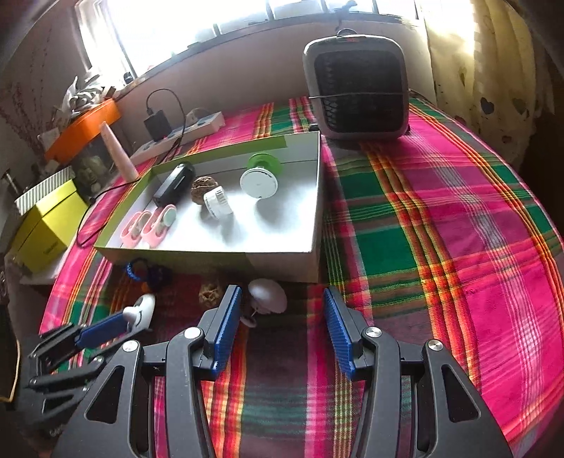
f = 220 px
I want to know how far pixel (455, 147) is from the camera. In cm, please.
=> 19.4 centimetres
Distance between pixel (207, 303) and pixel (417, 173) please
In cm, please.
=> 21.5 centimetres
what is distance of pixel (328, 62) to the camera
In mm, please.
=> 167 millimetres
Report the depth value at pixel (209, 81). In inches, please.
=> 17.1 inches
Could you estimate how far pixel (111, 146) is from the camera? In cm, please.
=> 29.7 centimetres
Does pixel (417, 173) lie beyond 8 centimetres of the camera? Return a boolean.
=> true
